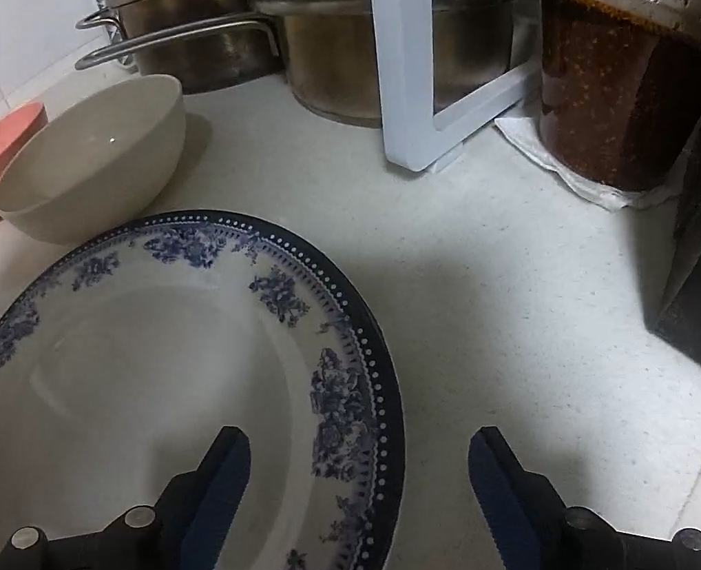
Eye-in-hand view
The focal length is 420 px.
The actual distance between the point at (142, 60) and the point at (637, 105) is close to 14.4 inches.
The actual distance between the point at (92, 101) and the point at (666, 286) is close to 13.6 inches.
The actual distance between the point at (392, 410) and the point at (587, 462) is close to 2.8 inches.
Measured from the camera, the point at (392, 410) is 4.8 inches away.
